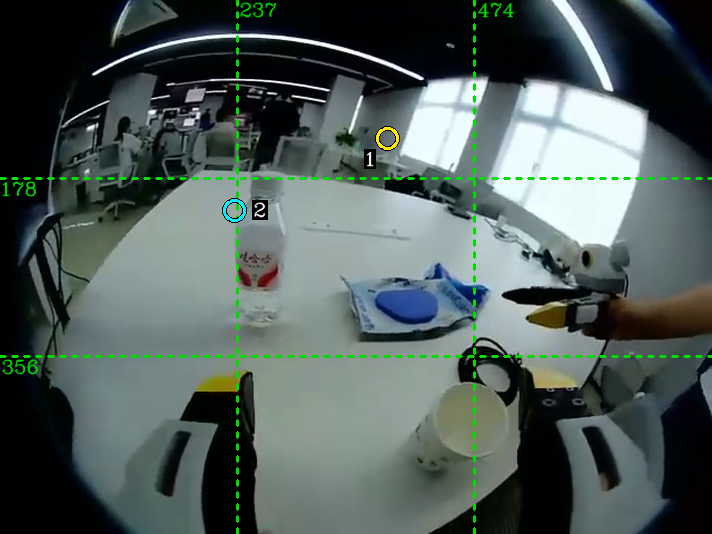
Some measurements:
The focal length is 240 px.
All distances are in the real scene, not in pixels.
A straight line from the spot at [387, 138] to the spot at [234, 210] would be 5.142 m long.
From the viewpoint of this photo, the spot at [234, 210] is 0.502 m away.
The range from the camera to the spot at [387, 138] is 4.707 m.
